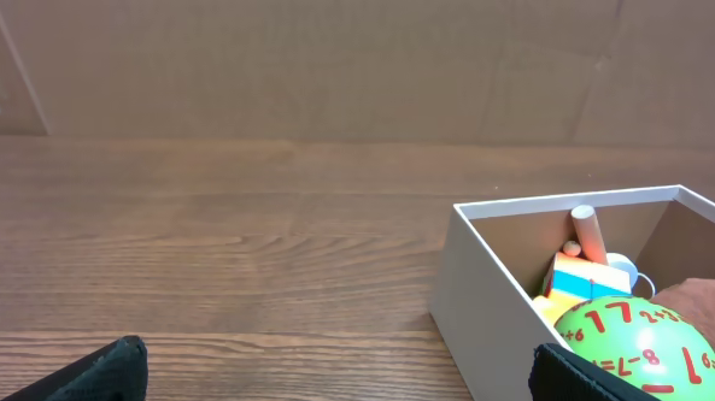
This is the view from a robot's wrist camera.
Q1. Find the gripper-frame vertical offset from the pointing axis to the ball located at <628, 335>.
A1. 1.9 inches down

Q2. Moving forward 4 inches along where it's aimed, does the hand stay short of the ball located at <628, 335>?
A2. no

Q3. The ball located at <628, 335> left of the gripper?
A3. no

